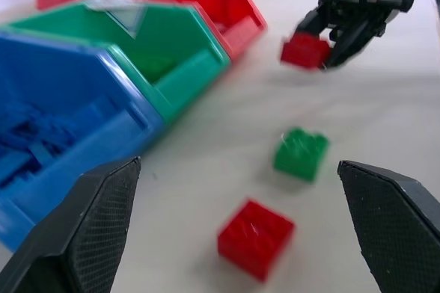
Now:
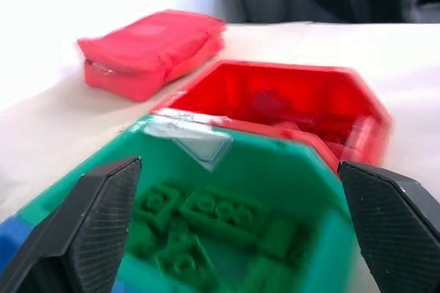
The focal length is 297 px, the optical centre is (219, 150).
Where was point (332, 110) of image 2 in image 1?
[228, 15]
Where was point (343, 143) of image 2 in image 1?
[229, 30]
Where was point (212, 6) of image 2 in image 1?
out of view
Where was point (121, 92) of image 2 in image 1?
hidden
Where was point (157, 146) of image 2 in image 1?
[96, 17]
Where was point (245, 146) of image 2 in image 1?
[154, 9]
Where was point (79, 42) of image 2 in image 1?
out of view
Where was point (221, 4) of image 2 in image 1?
out of view
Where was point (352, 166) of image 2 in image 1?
on the gripper
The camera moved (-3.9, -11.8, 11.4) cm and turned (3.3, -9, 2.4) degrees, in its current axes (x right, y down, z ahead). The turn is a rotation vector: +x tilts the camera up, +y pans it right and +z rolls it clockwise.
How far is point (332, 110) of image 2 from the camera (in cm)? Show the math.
In image 1: (228, 15)
Lens distortion: small
With the camera's turn undone = (228, 15) rotated by (-3.3, 9, -2.4) degrees = (269, 32)
Disparity in y = 32 − 110 = -78 px
Pixels from centre = 32 − 150 = -118 px
Depth = (focal length × move down − pixels from centre × move ahead) / disparity = (297 × (-11.8) − (-118) × 11.4) / (-78) = (-3504.6 − (-1345.2)) / (-78) = -2159.4 / (-78) = 27.7 cm
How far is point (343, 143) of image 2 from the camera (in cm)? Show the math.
In image 1: (229, 30)
Lens distortion: small
With the camera's turn undone = (229, 30) rotated by (-3.3, 9, -2.4) degrees = (271, 46)
Disparity in y = 46 − 143 = -97 px
Pixels from centre = 46 − 150 = -104 px
Depth = (focal length × move down − pixels from centre × move ahead) / disparity = (297 × (-11.8) − (-104) × 11.4) / (-97) = (-3504.6 − (-1185.6)) / (-97) = -2319 / (-97) = 23.9 cm
